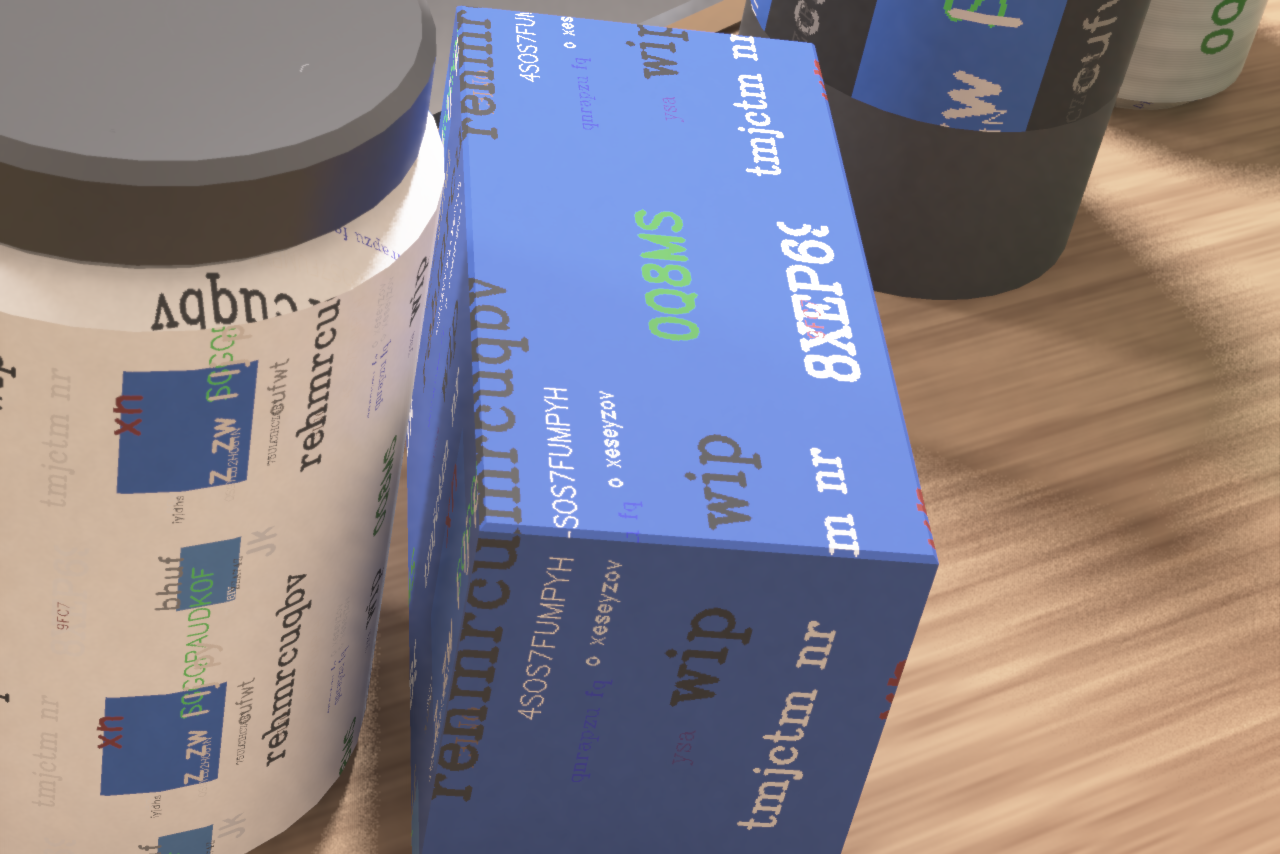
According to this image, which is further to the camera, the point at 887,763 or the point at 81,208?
the point at 887,763

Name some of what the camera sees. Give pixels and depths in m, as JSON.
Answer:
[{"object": "box", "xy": [650, 455], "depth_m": 0.332}]

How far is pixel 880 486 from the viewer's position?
336 millimetres

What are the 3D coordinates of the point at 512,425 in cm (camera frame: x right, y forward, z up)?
(-1.7, 33.2, 0.0)

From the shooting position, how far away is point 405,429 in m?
0.34

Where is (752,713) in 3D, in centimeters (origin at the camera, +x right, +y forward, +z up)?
(1.5, 34.3, -3.9)

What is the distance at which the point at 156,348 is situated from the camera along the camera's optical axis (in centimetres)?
29.1

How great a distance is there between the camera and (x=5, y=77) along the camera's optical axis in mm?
287

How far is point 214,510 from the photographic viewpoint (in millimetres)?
310

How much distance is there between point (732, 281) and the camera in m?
0.36

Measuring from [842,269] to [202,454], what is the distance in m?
0.11

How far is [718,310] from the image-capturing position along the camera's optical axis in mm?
359

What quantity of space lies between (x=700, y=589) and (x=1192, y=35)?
27.2 centimetres

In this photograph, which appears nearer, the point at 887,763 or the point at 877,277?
the point at 887,763

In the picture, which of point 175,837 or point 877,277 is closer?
point 175,837

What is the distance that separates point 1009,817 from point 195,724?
134mm

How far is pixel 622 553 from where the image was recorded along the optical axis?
1.054 feet

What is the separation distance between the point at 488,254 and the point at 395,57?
0.06 metres
